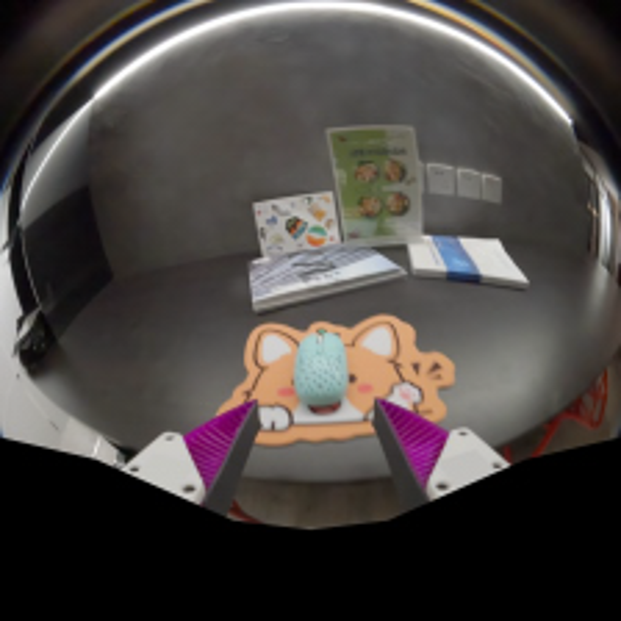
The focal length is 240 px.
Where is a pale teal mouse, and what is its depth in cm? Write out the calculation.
Position in the image: (320, 375)
Edges: (295, 368), (345, 368)
Size in pixels = 345 - 295 = 50 px
Actual size ≈ 5.3 cm
Distance = focal length × actual size / size in pixels = 240 × 5.3 / 50 = 25.4 cm
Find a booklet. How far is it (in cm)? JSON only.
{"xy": [375, 170], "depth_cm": 48.4}
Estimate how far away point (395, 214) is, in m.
0.541
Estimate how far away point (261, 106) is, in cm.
45.1
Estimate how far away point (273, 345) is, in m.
0.336
